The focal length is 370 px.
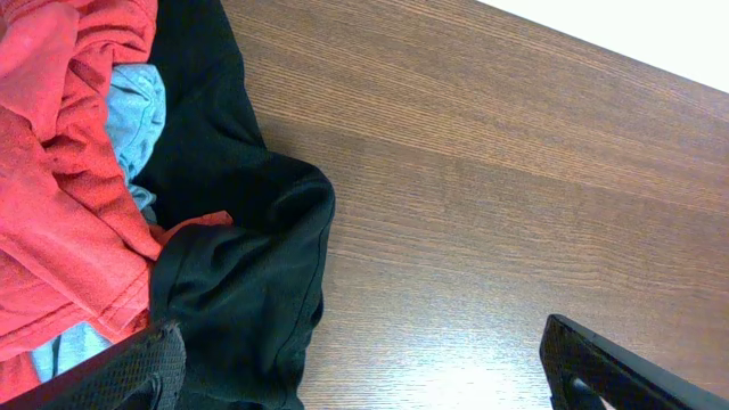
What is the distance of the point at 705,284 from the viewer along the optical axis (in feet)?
1.444

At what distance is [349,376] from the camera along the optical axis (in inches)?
12.30

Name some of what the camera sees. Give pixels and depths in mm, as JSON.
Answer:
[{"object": "orange-red cloth", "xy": [57, 205], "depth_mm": 197}, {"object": "black garment", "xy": [228, 262], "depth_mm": 229}]

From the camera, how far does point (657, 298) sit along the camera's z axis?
41.8 cm

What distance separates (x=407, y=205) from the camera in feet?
1.067

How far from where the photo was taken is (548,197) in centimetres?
37.0

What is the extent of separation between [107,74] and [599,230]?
44.9 centimetres

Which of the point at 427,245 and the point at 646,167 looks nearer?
the point at 427,245

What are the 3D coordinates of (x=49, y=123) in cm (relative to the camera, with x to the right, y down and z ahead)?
(-16.8, -4.4, 19.5)

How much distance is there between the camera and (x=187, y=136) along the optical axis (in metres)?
0.254

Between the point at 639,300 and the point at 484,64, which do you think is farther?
the point at 639,300

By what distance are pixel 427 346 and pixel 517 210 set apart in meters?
0.156

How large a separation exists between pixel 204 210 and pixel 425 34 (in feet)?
0.781

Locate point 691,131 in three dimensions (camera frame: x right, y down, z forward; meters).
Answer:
(0.385, -0.088, 0.431)

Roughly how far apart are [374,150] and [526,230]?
174 mm

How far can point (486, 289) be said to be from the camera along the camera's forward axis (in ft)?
1.149

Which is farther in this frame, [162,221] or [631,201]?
[631,201]

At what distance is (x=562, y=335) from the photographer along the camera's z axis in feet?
0.282
